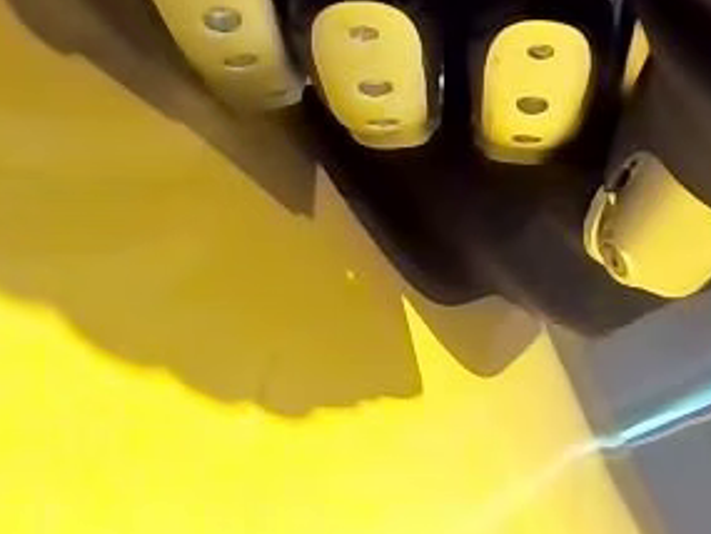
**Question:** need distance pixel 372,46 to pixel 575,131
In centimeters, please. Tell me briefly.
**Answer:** The 3D distance between pixel 372,46 and pixel 575,131 comes to 2.7cm.

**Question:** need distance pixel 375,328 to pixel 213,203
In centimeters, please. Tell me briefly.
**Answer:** The 3D distance between pixel 375,328 and pixel 213,203 comes to 2.8cm.

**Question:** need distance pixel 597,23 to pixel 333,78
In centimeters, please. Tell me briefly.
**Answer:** The 3D distance between pixel 597,23 and pixel 333,78 comes to 3.2cm.

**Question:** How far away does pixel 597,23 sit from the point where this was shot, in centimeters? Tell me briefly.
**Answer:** Pixel 597,23 appears at a camera distance of 8.2cm.

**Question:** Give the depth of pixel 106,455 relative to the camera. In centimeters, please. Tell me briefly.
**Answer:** Pixel 106,455 sits 5.7cm from the camera.

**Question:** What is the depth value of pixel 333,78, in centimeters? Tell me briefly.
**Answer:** From where the picture was taken, pixel 333,78 is about 7.9cm away.

